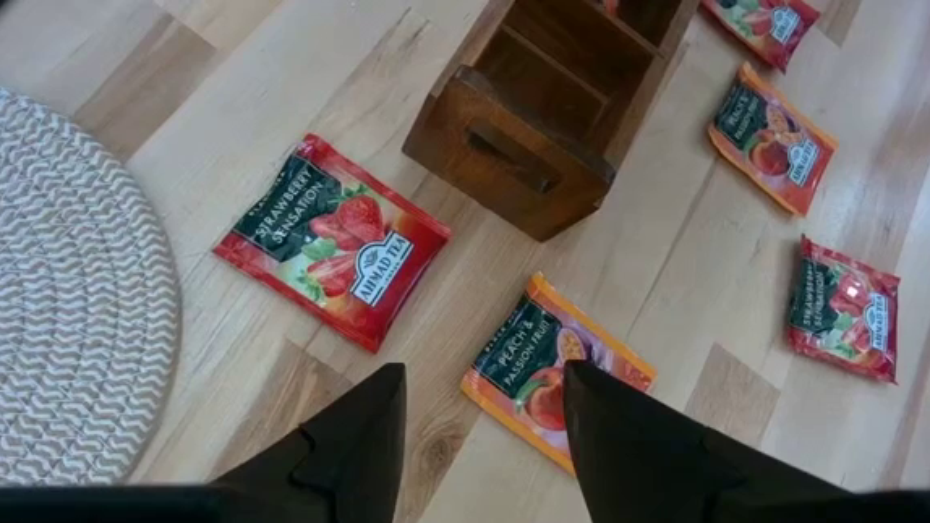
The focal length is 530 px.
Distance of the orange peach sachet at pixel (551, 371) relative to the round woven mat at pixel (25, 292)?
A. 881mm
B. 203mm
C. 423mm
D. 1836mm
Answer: B
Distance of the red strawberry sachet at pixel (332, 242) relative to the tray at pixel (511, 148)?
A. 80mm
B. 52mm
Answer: A
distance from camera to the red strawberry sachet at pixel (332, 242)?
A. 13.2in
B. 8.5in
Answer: B
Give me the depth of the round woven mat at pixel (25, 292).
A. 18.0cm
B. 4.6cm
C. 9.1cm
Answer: A
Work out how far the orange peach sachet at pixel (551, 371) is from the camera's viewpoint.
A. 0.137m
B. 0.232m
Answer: B
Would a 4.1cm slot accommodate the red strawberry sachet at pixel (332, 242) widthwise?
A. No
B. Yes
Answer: A
